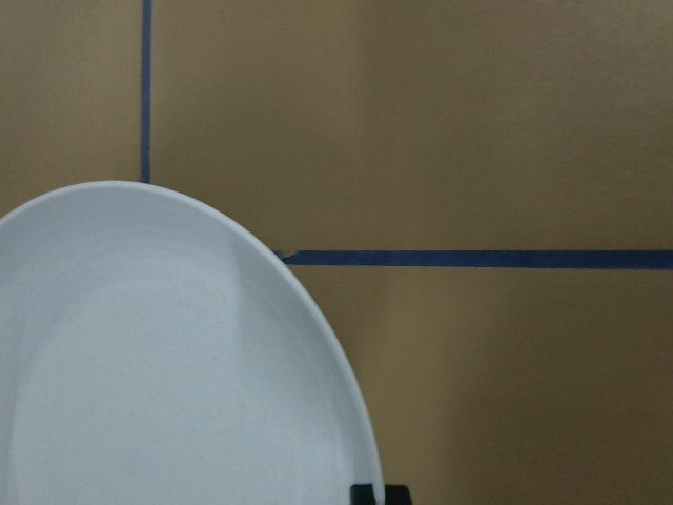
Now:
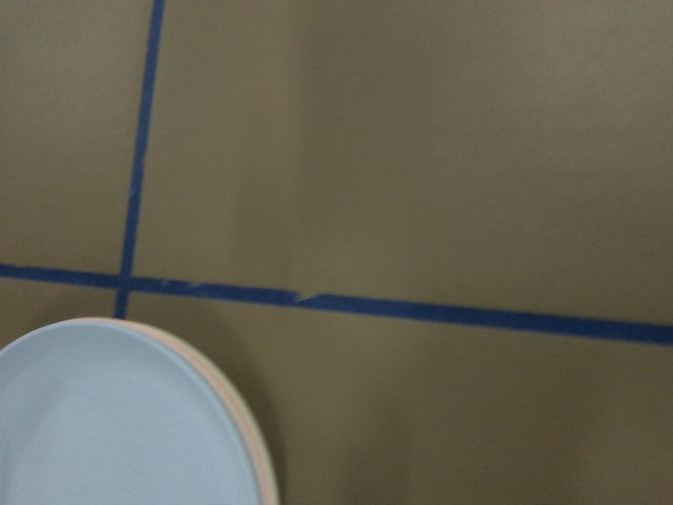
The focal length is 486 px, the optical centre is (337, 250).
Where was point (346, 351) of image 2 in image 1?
[393, 273]
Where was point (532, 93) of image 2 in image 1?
out of view
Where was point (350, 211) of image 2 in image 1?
[380, 139]
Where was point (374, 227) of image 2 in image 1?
[406, 150]
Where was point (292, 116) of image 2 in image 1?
[314, 57]
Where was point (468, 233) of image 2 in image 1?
[499, 137]
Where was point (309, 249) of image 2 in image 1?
[346, 182]
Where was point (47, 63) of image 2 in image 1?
[93, 56]
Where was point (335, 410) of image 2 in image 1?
[390, 330]
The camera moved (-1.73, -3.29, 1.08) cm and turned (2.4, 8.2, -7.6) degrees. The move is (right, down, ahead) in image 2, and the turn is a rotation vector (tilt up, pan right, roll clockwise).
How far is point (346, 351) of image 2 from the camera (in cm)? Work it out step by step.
Match in image 1: (393, 273)
Lens distortion: small
Corrected for the turn = (393, 273) rotated by (-2.4, -8.2, 7.6) degrees = (319, 296)
Parallax in y = 296 - 351 = -55 px
Pixels from centre = 296 - 250 = 46 px
Depth = (focal length * move down - pixels from centre * move ahead) / parallax = (486 * (-3.29) - 46 * 1.08) / (-55) = (-1598.94 - 49.68) / (-55) = -1648.62 / (-55) = 30.0 cm
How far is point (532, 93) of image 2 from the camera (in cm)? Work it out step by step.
Match in image 1: out of view, so can't triangulate
Estimated depth ≈ 28.8 cm
